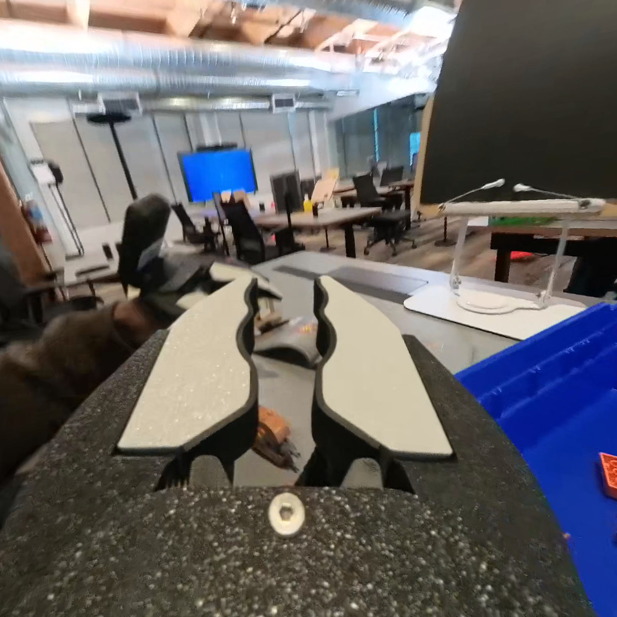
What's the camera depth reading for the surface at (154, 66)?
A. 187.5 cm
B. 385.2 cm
B
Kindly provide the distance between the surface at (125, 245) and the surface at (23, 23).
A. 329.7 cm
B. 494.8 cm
B
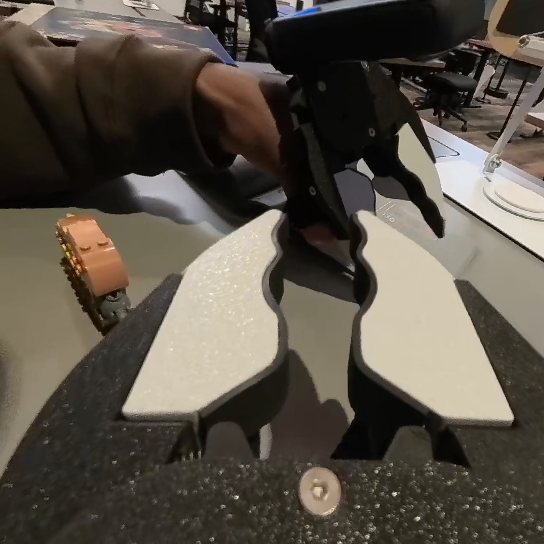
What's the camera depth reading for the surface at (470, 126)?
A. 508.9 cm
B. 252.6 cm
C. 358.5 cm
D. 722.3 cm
C
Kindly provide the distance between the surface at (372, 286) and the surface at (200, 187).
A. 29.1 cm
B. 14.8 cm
A
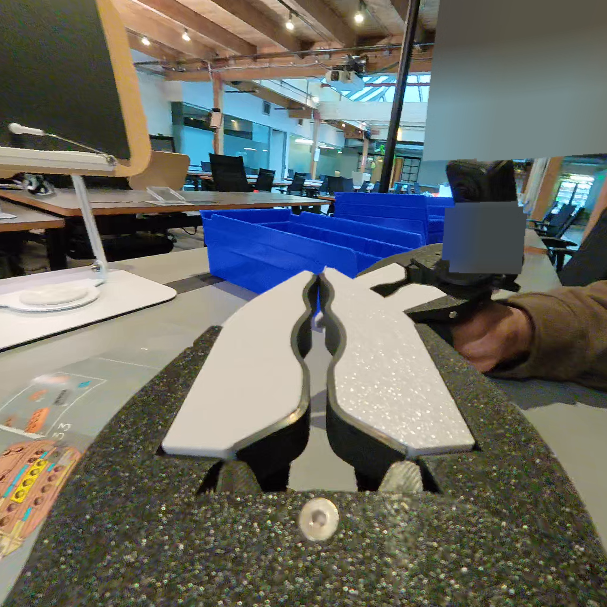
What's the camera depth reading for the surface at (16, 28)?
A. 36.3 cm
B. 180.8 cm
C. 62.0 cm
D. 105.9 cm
A
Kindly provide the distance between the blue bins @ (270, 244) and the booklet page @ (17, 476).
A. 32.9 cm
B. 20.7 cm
A
